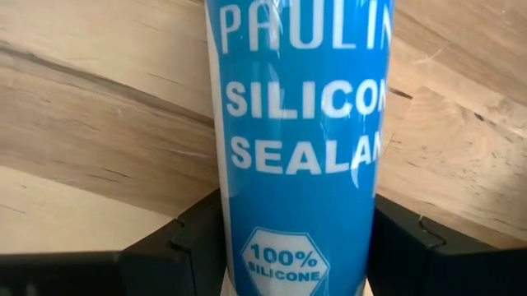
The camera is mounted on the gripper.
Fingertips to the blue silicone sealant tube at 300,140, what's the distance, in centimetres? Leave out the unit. 5.5
